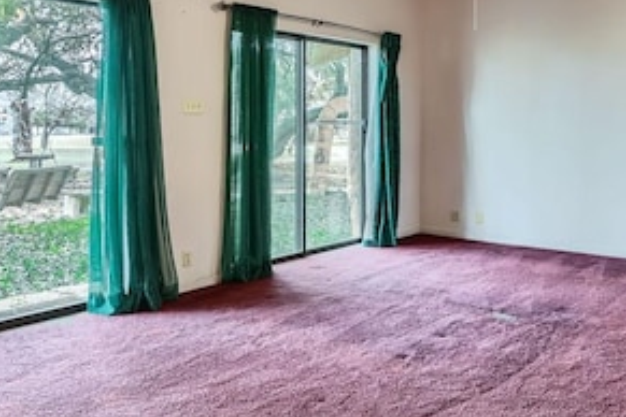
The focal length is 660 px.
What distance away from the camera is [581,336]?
388 centimetres

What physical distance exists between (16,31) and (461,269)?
3.76m

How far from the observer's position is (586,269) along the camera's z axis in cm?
542

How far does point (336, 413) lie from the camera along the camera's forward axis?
10.1ft

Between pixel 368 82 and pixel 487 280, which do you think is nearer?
pixel 487 280

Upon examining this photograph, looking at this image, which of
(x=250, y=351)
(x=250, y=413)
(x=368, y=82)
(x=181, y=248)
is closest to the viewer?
(x=250, y=413)

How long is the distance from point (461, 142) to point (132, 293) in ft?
12.1

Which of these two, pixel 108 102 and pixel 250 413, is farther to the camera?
pixel 108 102

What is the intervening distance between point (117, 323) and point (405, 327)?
180 cm

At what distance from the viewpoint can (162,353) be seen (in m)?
3.91

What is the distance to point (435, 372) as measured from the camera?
346 cm

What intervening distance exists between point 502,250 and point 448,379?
3.20 m

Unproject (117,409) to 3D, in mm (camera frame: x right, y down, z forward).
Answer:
(-837, 861, 3236)

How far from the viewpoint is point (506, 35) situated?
249 inches

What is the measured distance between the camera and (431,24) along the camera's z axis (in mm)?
6922

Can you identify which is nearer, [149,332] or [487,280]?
[149,332]

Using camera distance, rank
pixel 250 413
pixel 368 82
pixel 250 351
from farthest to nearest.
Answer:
pixel 368 82 > pixel 250 351 > pixel 250 413

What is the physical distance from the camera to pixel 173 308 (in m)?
4.77

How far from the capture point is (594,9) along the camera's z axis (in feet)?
18.6

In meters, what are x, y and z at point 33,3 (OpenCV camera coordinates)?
(-1.74, -1.31, 4.29)

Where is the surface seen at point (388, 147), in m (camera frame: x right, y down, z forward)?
(0.78, -0.63, 6.63)

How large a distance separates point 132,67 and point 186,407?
2306 millimetres

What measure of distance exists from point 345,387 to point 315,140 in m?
3.32
